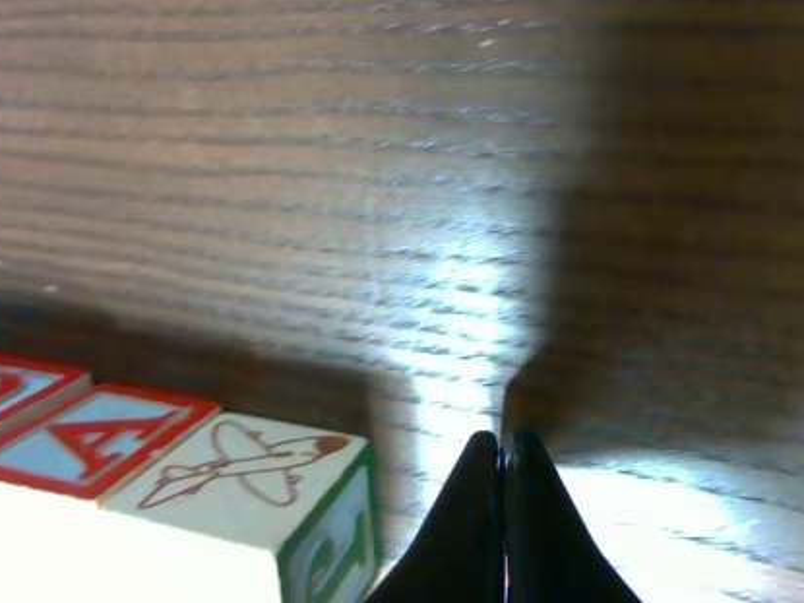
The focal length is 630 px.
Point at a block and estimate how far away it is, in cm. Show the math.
Location: (247, 518)
Opposite edges: (103, 507), (374, 507)
Size in pixels = 374 - 103 = 271 px
True size ≈ 4.1 cm
Distance from the camera = focal length × true size / size in pixels = 630 × 4.1 / 271 = 9.5 cm
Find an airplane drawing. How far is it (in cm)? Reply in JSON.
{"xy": [254, 460], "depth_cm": 10.1}
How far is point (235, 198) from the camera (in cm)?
10.3
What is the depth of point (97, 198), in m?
0.11
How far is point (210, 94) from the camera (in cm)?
9.9
